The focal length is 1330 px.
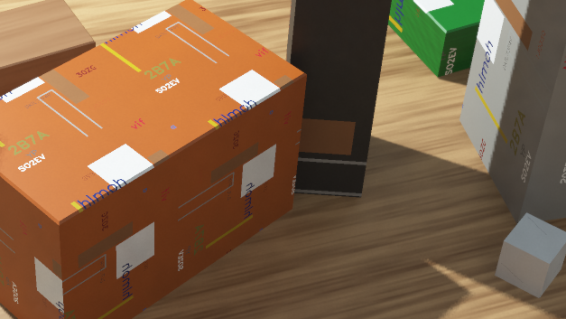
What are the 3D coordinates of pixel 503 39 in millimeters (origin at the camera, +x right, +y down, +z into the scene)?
(89, -48, 539)

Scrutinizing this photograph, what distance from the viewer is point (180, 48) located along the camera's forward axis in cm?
50.4

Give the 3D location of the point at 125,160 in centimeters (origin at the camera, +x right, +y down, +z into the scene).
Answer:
(-5.4, 0.0, 45.6)

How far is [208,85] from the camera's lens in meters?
0.489

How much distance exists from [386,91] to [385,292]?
0.123m

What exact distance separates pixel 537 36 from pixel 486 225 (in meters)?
0.085

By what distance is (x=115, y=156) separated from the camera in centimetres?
45.7

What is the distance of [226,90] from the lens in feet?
1.600

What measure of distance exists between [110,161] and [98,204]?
1.9 centimetres

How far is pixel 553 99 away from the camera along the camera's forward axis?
50.5cm

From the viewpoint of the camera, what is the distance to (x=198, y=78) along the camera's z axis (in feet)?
1.614

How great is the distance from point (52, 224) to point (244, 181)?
0.094 m

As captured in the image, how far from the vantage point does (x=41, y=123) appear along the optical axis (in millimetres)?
467

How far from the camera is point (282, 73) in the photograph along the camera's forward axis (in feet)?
1.632

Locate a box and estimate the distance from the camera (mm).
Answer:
[124,173], 452 mm
